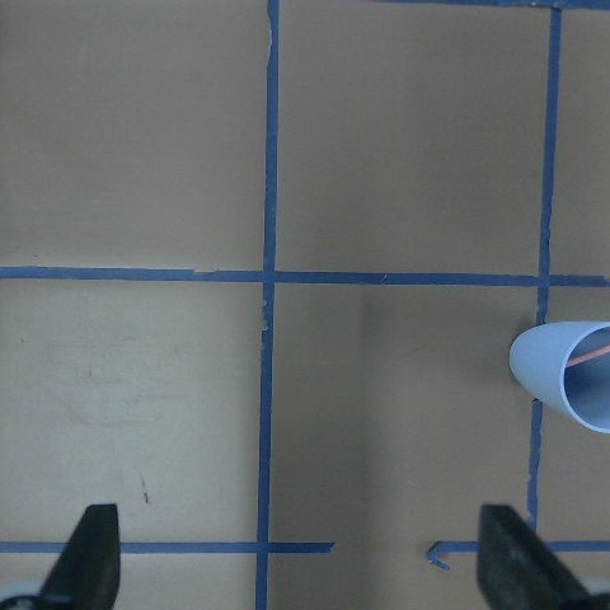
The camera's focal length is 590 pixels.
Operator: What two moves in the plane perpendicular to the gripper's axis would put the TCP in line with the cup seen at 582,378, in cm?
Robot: right: 26.9 centimeters and down: 4.1 centimeters
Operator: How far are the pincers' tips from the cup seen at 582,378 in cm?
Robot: 43.5 centimeters
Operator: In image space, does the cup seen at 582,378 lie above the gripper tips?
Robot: yes
